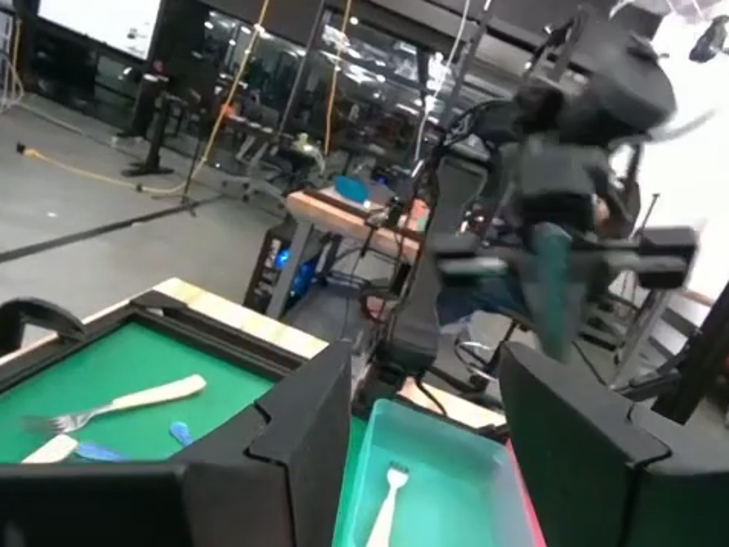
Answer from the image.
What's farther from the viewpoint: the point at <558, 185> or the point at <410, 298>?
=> point at <410, 298>
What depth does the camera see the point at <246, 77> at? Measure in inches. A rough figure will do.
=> 170
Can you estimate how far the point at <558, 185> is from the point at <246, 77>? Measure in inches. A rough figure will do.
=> 175
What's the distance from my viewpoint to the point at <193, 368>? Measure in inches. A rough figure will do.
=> 25
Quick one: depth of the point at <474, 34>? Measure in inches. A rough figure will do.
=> 173
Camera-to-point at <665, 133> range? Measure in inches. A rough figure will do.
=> 14
